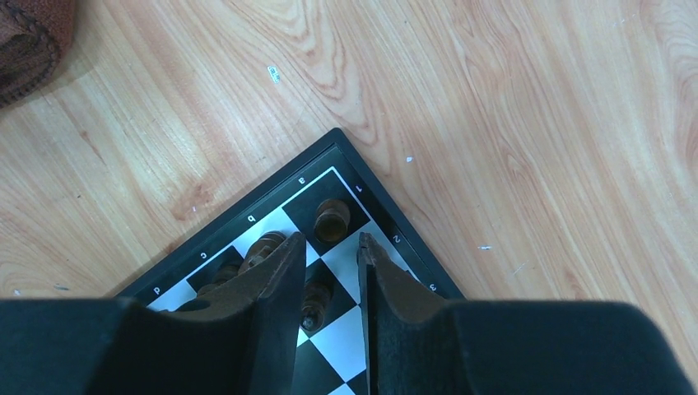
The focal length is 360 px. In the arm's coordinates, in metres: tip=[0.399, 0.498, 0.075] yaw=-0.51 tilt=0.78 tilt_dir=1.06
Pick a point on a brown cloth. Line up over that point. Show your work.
Brown cloth: at (34, 20)
Where the gripper would land: (332, 235)
Error right in the image: about -0.128 m
Error up in the image: about 0.095 m
Image right, in the arm's axes = (cos(yaw), sin(yaw)) = (cos(-0.51), sin(-0.51)) = (0.873, -0.488)
Image up, in the arm's axes = (-sin(yaw), cos(yaw)) = (0.488, 0.873)
Move = error right * image right + error up * image up = -0.128 * (0.873, -0.488) + 0.095 * (0.488, 0.873) = (-0.065, 0.145) m
New position = tip + move = (0.399, 0.498) + (-0.065, 0.145) = (0.334, 0.643) m
Distance to move = sqrt((-0.065)^2 + 0.145^2) = 0.159 m
Lined up to begin with (within 0.02 m)? 0.159 >= 0.02, so no
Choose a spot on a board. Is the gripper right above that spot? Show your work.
Board: at (328, 173)
Where the gripper would land: (332, 235)
Error right in the image: about -0.002 m
Error up in the image: about 0.029 m
Image right, in the arm's axes = (cos(yaw), sin(yaw)) = (cos(-0.51), sin(-0.51)) = (0.873, -0.488)
Image up, in the arm's axes = (-sin(yaw), cos(yaw)) = (0.488, 0.873)
Move = error right * image right + error up * image up = -0.002 * (0.873, -0.488) + 0.029 * (0.488, 0.873) = (0.012, 0.026) m
New position = tip + move = (0.399, 0.498) + (0.012, 0.026) = (0.411, 0.524) m
Distance to move = sqrt(0.012^2 + 0.026^2) = 0.029 m
Lined up (within 0.02 m)? 0.029 >= 0.02, so no
